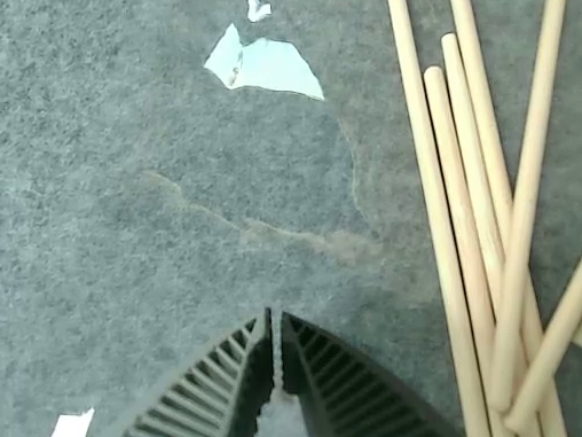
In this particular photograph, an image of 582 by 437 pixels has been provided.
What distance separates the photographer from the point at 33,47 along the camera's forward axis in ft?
0.683

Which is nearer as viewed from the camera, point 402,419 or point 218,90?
point 402,419

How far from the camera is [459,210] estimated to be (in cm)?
14.5

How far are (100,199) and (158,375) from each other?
0.064 meters

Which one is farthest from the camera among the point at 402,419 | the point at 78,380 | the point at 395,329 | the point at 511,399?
the point at 78,380

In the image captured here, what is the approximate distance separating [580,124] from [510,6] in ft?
0.147

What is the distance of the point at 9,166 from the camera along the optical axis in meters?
0.196

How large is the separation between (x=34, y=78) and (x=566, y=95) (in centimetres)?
18.7

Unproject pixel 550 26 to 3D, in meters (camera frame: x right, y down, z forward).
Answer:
(0.078, -0.057, 0.155)

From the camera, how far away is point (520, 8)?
0.532ft

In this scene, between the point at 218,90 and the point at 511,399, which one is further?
the point at 218,90

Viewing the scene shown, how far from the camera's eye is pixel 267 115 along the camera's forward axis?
0.174 metres

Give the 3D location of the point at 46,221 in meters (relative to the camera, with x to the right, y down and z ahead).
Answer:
(-0.085, 0.001, 0.185)

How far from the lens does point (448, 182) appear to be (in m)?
0.149

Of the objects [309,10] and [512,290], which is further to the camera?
[309,10]

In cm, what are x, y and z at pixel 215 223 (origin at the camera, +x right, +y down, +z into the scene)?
(-2.4, 0.2, 16.8)

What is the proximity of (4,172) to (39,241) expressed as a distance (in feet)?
0.108

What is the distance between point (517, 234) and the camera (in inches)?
5.43

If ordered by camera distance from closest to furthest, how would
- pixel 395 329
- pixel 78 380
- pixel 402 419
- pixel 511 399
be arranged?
1. pixel 402 419
2. pixel 511 399
3. pixel 395 329
4. pixel 78 380

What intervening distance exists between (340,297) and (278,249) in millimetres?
25

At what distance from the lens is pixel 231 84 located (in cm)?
18.1

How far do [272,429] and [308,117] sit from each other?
97 mm

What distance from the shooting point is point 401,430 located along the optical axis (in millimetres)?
85
